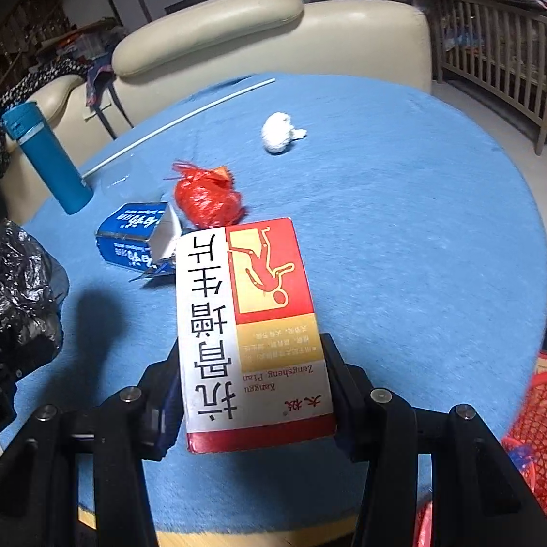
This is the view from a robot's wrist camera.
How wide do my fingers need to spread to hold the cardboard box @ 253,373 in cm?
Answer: Around 4.4 cm.
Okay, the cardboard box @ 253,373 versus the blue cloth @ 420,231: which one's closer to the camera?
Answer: The cardboard box.
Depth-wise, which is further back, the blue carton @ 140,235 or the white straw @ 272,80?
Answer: The white straw.
